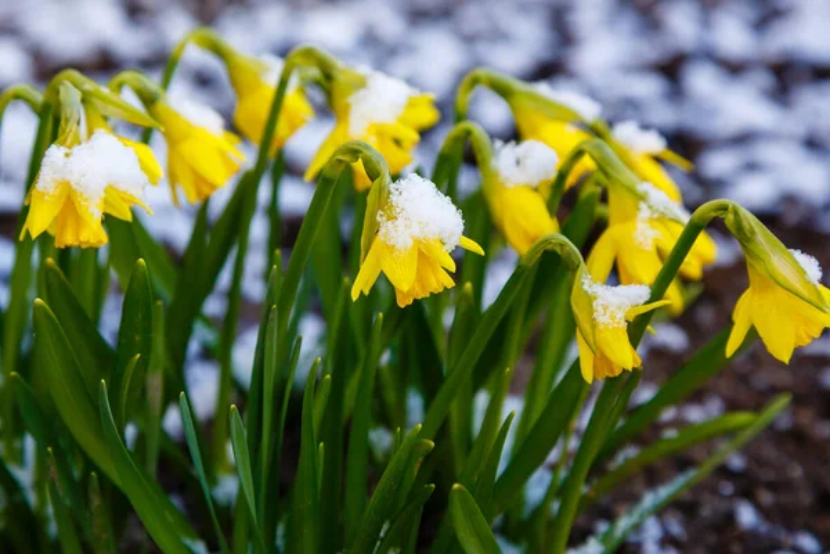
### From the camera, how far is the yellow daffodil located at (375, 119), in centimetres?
56.6 centimetres.

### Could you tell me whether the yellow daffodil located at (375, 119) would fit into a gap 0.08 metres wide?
Yep.

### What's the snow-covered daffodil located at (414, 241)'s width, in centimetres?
4.2 centimetres.

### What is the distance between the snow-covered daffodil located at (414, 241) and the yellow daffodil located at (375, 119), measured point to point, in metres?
0.101 metres.

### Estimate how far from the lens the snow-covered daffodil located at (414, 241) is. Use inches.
19.0 inches.

